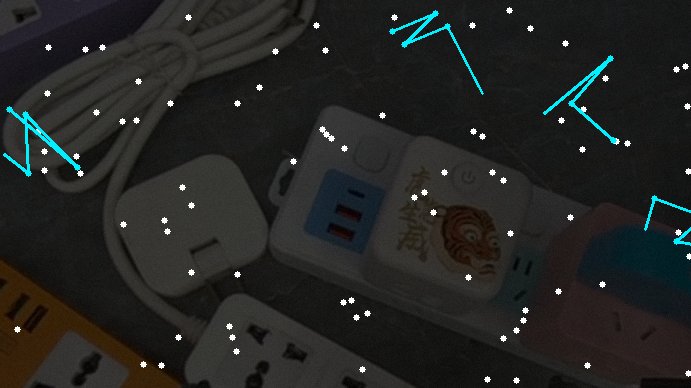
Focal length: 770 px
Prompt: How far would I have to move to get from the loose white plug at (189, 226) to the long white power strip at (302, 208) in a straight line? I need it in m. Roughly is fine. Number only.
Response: 0.06

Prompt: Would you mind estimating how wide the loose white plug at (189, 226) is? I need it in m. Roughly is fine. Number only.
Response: 0.06

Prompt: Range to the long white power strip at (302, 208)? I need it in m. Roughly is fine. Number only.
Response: 0.36

